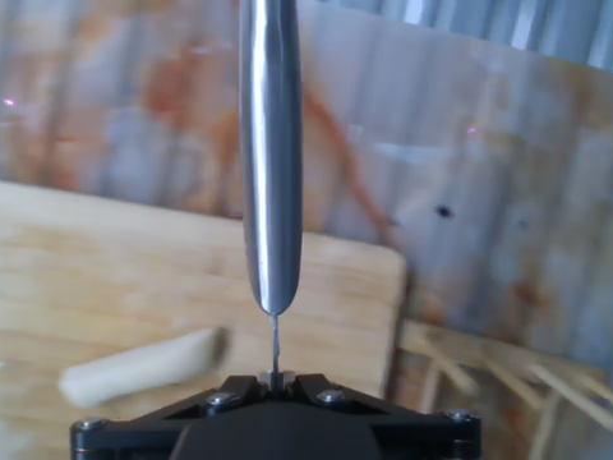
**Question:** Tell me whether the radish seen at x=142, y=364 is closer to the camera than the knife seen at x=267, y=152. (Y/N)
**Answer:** N

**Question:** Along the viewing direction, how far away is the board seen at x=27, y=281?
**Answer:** Around 383 mm

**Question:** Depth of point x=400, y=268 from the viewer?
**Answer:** Around 410 mm

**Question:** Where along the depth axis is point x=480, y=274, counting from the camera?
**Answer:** Around 436 mm

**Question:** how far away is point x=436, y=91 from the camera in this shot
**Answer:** Around 416 mm

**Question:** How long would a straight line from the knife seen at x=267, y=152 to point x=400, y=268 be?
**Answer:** Around 278 mm

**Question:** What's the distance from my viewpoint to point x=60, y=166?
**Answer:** Around 392 mm

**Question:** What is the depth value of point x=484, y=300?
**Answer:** Around 439 mm

